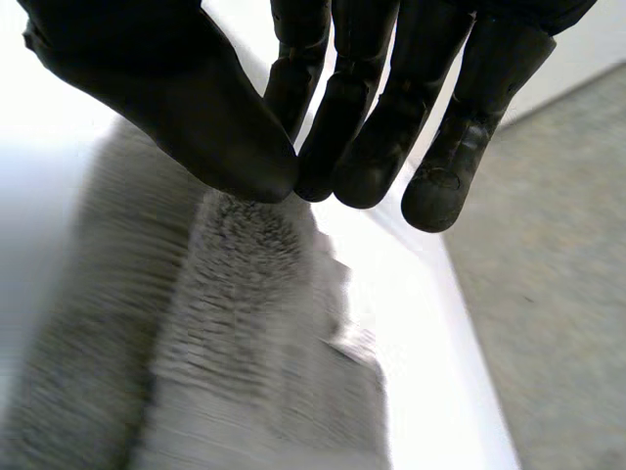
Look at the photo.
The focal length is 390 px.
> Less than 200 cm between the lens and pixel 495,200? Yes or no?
yes
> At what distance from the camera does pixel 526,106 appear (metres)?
Roughly 0.757 m.
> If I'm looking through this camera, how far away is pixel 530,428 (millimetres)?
Close to 554 mm.
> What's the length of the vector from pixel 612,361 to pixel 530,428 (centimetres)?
They're about 14.7 cm apart.
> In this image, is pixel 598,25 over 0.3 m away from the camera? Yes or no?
yes
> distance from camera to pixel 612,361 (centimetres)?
It's about 52.8 cm away.
